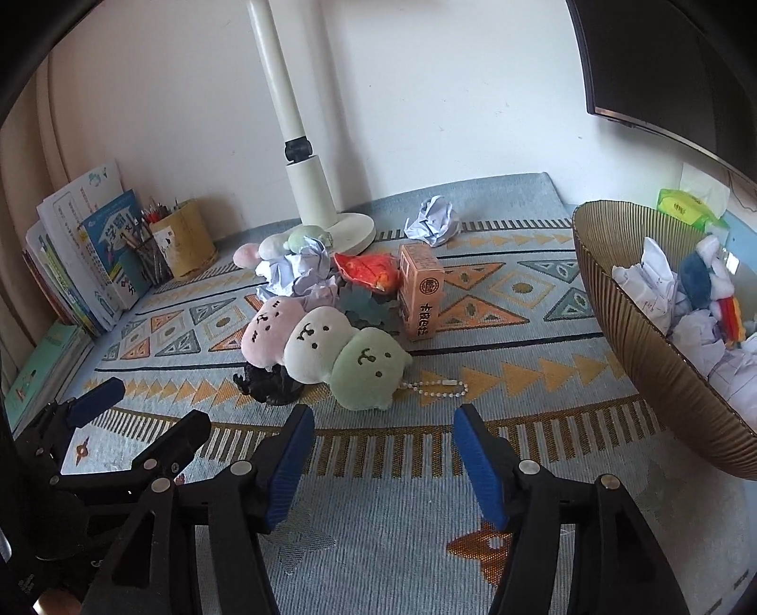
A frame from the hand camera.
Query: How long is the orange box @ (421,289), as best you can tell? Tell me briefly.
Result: It's 6.8cm long.
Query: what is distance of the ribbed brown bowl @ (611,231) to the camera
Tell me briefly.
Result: It's 18.0cm away.
